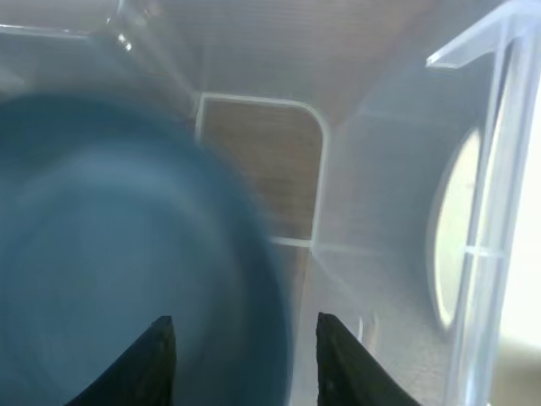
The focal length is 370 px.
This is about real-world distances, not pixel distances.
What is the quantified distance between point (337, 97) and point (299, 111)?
0.92 inches

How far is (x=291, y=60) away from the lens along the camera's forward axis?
20.1cm

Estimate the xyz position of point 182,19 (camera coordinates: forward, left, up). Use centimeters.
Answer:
(19.5, 4.9, 10.0)

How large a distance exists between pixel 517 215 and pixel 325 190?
0.330 ft

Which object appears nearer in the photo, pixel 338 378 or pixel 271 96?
pixel 338 378

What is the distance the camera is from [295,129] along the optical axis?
19.8cm

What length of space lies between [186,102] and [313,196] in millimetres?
86

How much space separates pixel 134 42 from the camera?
0.193 meters

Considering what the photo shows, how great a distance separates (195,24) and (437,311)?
0.667ft

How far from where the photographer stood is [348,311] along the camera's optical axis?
20.4 centimetres

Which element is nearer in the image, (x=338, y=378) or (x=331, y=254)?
(x=338, y=378)

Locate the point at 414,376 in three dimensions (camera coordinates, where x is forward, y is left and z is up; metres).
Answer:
(0.205, -0.077, -0.094)

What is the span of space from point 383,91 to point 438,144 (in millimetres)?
41

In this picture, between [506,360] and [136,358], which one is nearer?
[136,358]

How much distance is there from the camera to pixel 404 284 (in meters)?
0.204

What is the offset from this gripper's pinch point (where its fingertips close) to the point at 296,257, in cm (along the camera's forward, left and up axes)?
(10.7, -2.3, 0.5)

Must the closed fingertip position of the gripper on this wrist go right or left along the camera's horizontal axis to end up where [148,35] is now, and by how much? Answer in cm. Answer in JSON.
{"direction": "left", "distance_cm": 5.8}

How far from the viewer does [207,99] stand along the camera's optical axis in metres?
0.196

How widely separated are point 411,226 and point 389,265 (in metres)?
0.024

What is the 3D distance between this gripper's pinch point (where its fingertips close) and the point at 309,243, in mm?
112

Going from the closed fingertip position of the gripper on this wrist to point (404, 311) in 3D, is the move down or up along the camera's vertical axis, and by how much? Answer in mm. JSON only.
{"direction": "down", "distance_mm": 24}

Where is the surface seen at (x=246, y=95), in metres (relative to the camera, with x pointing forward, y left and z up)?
(0.197, 0.013, 0.058)

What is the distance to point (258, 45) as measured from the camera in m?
0.200

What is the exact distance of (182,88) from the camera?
0.195 meters

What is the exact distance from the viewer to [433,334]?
0.205 m
